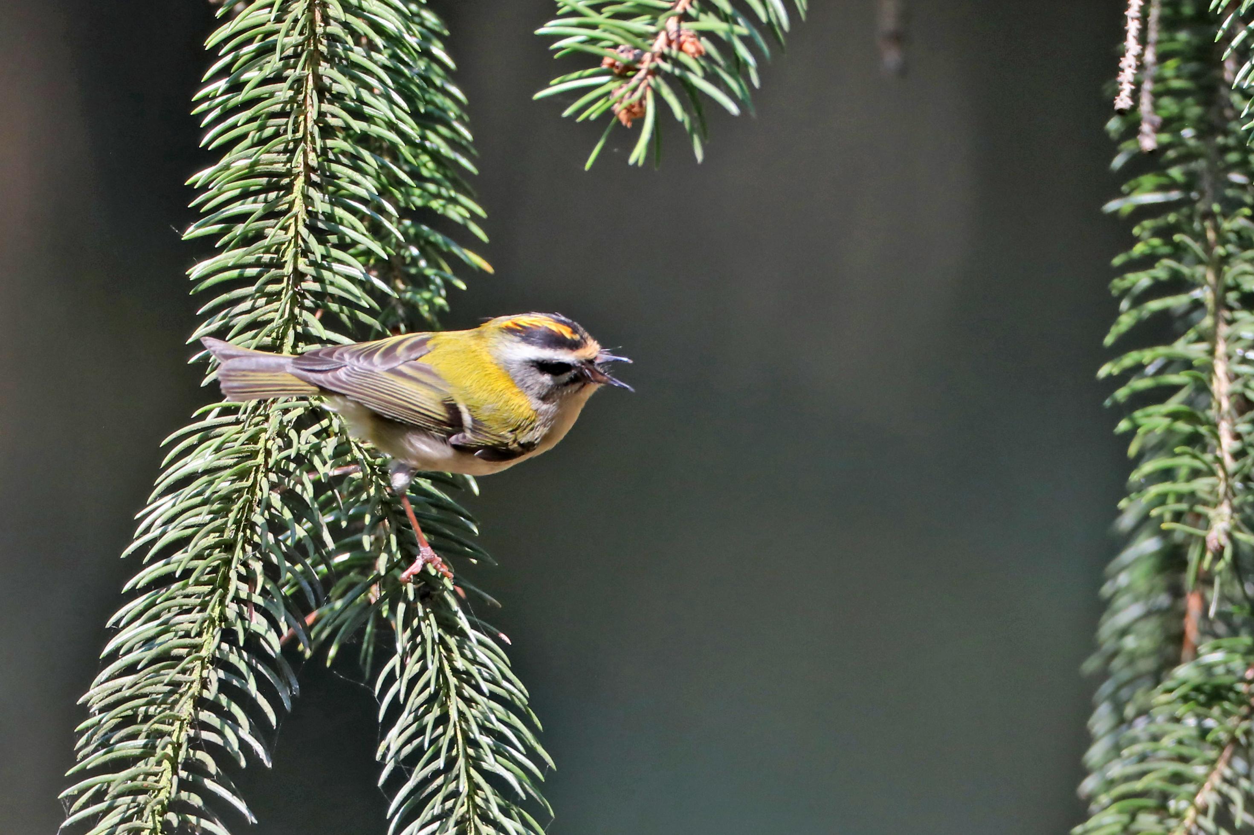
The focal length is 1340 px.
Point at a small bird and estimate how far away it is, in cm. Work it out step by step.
Position in the image: (441, 392)
Opposite edges: (223, 392), (629, 389)
Size in the image = sqrt((629 - 223)^2 + (392 - 389)^2) = 406 px
Real size: about 8.5 cm
Depth = focal length * real size / size in the image = 1340 * 8.5 / 406 = 28.1 cm
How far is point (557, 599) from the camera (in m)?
0.388
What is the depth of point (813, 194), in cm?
38.5
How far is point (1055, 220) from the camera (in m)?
0.386
